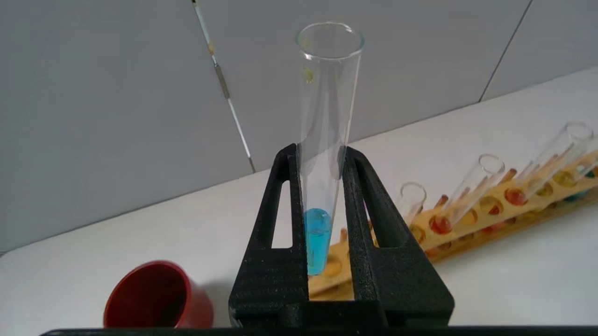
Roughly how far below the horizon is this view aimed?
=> 52°
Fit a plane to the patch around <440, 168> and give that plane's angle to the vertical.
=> 90°
